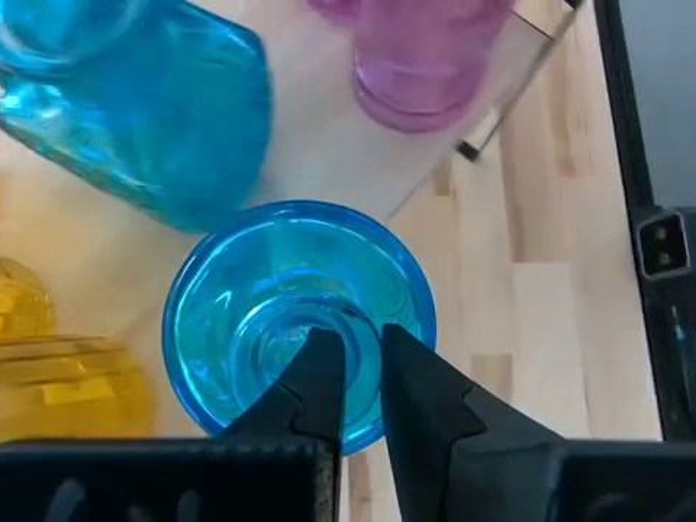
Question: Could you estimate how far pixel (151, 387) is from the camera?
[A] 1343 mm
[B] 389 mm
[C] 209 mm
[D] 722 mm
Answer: C

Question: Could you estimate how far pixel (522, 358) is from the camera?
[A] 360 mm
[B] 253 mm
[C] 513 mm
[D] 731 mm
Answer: A

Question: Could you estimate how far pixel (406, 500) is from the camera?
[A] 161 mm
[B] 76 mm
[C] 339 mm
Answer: B

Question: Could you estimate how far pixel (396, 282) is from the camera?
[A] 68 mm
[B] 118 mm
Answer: B

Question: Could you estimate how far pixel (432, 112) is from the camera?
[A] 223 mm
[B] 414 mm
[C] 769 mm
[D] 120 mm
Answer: A

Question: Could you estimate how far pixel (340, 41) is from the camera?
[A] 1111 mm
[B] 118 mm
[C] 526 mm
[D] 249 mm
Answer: D

